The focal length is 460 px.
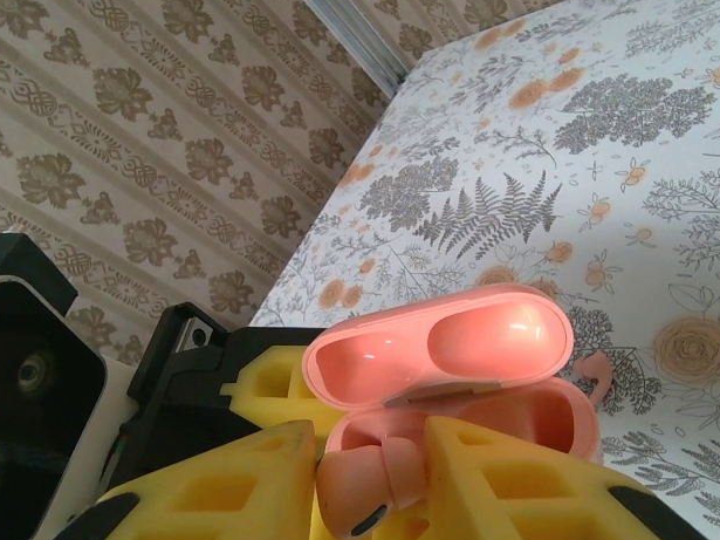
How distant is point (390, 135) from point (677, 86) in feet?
1.219

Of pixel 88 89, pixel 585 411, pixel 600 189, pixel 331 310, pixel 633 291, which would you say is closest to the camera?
pixel 585 411

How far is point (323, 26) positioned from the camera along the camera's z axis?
0.735 metres

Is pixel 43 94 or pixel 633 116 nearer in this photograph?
pixel 633 116

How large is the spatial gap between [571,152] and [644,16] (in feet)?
0.540

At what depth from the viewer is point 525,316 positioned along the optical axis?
92mm

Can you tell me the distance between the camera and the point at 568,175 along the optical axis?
38.1 centimetres

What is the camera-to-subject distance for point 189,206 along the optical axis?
651 mm

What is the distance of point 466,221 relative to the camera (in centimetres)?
43.8

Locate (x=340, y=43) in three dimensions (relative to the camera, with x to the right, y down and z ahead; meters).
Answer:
(-0.033, -0.377, 0.755)

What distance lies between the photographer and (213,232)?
676mm

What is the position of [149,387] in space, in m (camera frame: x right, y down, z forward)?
(-0.065, 0.036, 0.141)

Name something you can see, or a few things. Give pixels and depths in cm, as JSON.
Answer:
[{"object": "charging case", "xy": [539, 412], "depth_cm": 9.6}, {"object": "coral-pink earbud", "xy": [365, 483], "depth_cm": 8.8}]

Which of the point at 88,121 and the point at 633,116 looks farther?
the point at 88,121

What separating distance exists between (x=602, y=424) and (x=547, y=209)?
0.601ft

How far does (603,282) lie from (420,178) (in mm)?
275

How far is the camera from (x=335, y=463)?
0.090 m

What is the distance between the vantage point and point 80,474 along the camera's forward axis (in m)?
0.113
